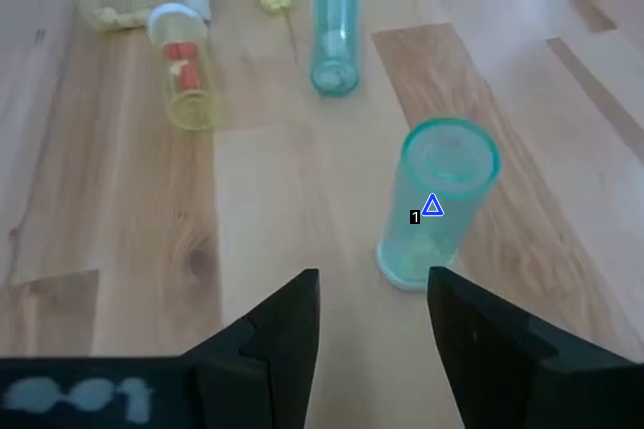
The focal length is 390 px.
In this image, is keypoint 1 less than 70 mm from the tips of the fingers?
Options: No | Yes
Yes
